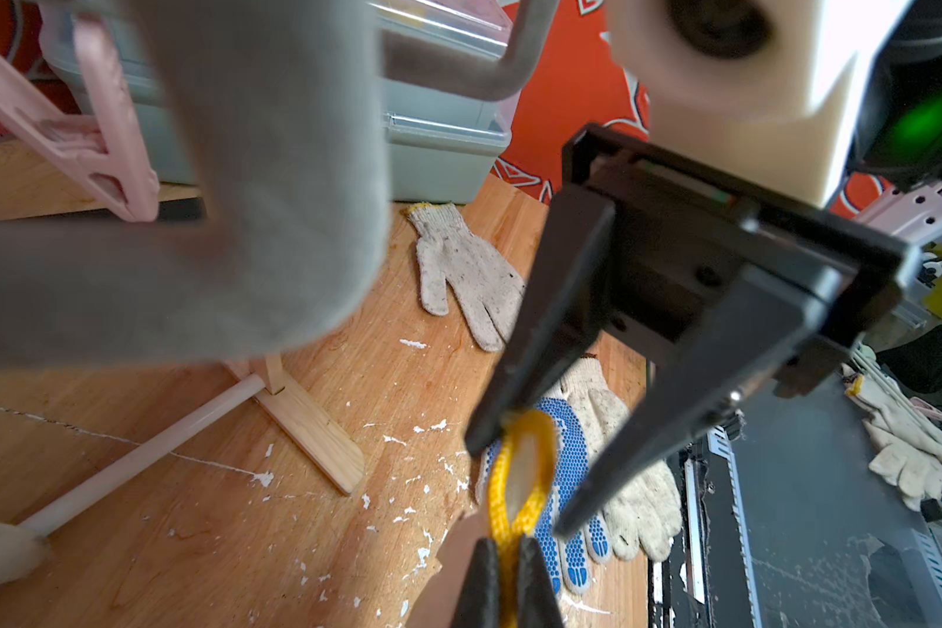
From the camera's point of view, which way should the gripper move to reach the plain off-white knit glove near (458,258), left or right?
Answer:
Left.
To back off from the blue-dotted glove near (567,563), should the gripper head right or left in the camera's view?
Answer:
Left.
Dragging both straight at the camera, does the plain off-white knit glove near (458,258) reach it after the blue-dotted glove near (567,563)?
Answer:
Yes.
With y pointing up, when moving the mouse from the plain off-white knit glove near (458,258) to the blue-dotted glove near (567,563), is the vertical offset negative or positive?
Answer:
Negative.
